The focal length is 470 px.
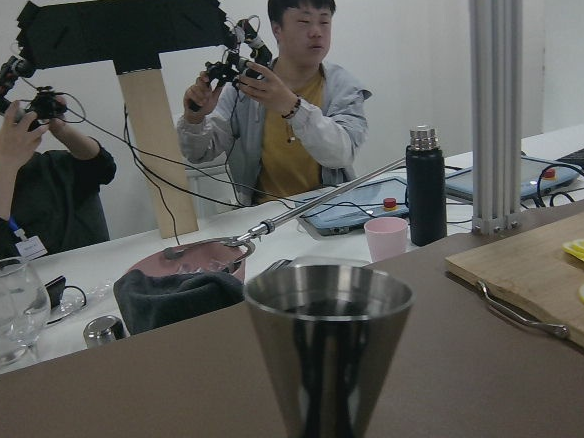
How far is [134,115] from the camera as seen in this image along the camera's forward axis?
1.04m

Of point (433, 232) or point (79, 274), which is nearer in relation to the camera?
point (433, 232)

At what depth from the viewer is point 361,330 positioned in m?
0.11

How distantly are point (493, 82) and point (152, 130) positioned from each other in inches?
28.96

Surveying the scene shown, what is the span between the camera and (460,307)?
518 mm

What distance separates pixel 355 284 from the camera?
0.15 meters

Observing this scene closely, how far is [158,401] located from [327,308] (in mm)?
352

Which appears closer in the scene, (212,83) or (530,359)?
(530,359)

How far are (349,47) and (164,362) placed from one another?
7.914 feet

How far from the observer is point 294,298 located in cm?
14.3

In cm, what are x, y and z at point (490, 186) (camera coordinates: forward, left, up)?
(64.4, -27.4, 4.5)

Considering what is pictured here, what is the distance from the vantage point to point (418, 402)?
0.40 m

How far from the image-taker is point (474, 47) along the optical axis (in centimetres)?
59.2

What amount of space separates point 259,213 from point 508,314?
2.654ft

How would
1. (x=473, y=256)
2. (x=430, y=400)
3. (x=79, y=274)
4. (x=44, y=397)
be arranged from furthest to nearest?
(x=79, y=274)
(x=473, y=256)
(x=44, y=397)
(x=430, y=400)

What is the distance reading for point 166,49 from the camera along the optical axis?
1025 mm

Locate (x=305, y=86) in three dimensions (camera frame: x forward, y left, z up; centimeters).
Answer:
(145.0, -4.2, 41.4)

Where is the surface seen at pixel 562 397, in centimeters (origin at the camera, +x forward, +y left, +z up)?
(38.0, -22.1, -14.6)

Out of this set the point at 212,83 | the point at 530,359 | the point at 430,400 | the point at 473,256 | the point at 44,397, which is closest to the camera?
the point at 430,400

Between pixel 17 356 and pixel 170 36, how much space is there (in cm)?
72.3

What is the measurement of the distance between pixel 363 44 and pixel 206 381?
8.166 ft

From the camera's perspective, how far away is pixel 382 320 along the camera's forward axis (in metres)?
0.11

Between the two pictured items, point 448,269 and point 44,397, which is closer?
point 44,397
